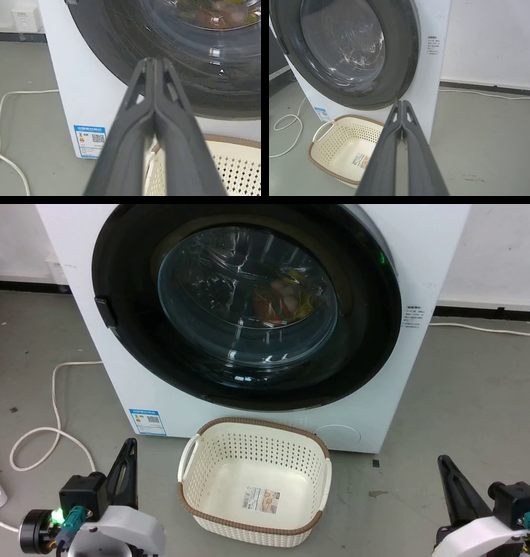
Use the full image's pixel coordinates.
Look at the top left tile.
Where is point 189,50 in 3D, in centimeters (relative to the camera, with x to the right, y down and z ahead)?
(10.0, -7.8, 45.8)

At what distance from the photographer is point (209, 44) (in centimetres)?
46.1

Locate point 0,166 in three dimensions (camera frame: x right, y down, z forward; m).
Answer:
(-0.315, 0.164, 0.745)

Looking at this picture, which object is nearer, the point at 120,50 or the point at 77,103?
the point at 120,50

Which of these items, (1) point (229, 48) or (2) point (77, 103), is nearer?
(1) point (229, 48)

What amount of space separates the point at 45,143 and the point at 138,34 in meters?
0.48

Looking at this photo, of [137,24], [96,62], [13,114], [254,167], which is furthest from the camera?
[13,114]

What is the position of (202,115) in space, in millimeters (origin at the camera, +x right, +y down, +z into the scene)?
(125, 31, 483)

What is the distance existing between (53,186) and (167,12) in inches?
18.91

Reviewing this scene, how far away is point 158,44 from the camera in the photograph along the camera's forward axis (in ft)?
1.45

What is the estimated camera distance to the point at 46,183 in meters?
0.70

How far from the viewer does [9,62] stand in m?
1.09

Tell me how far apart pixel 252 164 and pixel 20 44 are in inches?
39.82

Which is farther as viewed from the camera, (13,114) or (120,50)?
(13,114)

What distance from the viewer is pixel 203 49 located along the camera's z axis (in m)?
0.46

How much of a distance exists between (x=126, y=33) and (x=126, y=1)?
48 millimetres

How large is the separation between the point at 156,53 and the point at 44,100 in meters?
0.57

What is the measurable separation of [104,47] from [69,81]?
136mm

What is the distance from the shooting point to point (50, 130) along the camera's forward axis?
32.18 inches

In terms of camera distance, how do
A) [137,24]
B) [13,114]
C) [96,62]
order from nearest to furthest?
[137,24]
[96,62]
[13,114]

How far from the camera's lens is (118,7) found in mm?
400

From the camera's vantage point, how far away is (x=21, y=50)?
45.58 inches

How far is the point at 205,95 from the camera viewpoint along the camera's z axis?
0.45 meters
